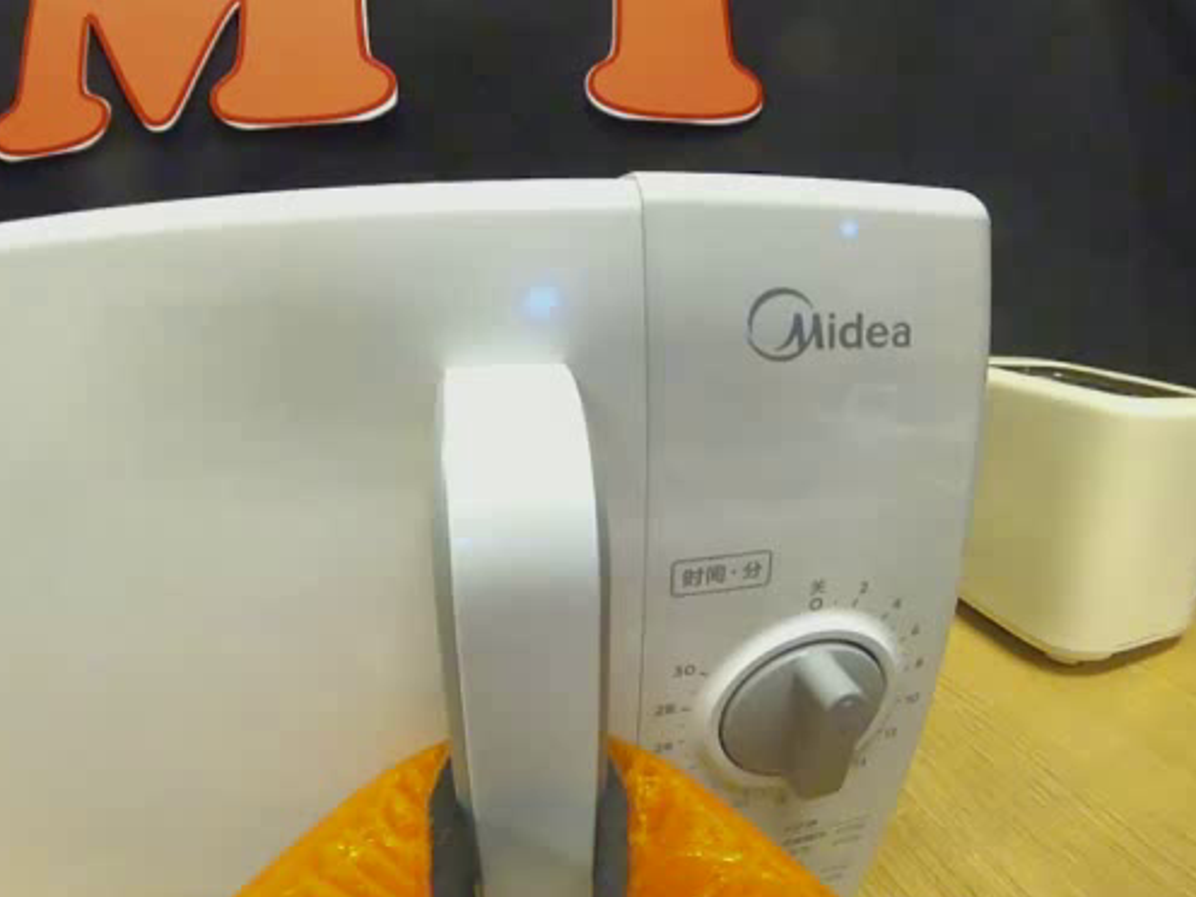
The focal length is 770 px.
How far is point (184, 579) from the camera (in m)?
0.123
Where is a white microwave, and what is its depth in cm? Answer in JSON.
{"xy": [54, 575], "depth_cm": 12.1}
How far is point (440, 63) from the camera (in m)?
0.556
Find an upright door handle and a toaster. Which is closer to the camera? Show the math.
Upright door handle: pixel (519, 548), depth ≈ 9.8 cm
Toaster: pixel (1100, 500), depth ≈ 28.7 cm
Depths: 9.8 < 28.7
Answer: upright door handle
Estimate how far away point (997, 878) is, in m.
0.180
